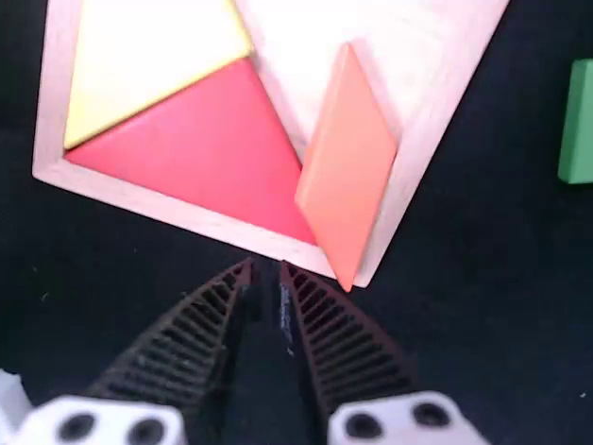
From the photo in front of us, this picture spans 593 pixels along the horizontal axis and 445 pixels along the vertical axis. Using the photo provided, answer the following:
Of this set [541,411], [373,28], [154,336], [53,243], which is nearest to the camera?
[154,336]

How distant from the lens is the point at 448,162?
0.14 m

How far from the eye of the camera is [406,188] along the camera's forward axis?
0.469 ft

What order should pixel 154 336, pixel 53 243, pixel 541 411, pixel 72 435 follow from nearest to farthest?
pixel 72 435 < pixel 154 336 < pixel 53 243 < pixel 541 411

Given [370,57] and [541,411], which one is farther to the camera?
[541,411]

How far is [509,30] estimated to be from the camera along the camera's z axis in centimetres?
12.6

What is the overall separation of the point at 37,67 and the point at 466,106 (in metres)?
0.14

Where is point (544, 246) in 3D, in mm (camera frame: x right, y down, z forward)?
(86, 8, 151)

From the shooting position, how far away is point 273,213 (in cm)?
14.4

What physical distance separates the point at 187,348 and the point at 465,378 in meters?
0.13

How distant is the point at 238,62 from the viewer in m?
0.13

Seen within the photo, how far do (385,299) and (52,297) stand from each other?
0.430 ft

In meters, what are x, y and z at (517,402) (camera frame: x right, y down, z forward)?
(0.091, 0.075, 0.180)

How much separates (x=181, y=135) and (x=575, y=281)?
14.6cm

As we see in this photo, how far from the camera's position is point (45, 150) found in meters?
0.14

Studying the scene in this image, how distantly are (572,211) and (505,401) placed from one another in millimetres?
85

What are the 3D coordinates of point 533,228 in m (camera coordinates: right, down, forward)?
(0.081, 0.002, 0.149)

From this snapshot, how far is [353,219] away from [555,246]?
0.236ft

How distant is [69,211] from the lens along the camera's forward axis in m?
0.15

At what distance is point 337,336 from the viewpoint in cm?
9.9

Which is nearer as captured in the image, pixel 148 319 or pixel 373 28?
pixel 373 28

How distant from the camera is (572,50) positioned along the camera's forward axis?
127 millimetres

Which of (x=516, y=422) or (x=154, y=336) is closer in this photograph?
(x=154, y=336)
